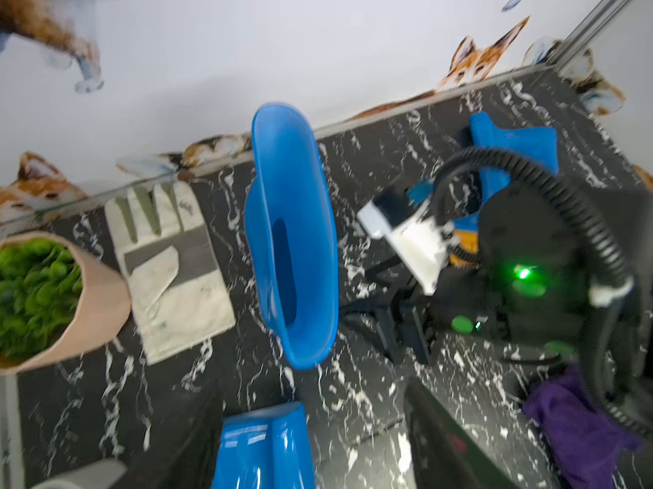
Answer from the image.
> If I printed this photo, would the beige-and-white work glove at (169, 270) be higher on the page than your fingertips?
yes
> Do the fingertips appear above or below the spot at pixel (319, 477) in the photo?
above
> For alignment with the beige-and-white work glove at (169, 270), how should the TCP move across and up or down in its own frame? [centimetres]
left 22.2 centimeters, down 14.1 centimeters
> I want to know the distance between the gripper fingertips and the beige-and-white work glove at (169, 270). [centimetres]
39.2 centimeters
